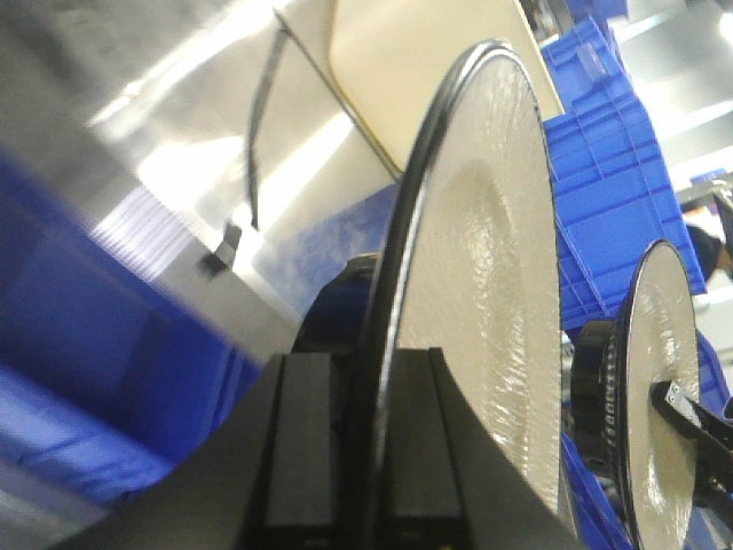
**need distance point (39, 135) to point (406, 374)
(Unit: m)**
0.233 metres

**Tell me the distance between the camera and point (609, 304). (Unit: m)**
0.993 metres

**Work out which of point (53, 510) and point (329, 344) is closer to the camera.**
point (329, 344)

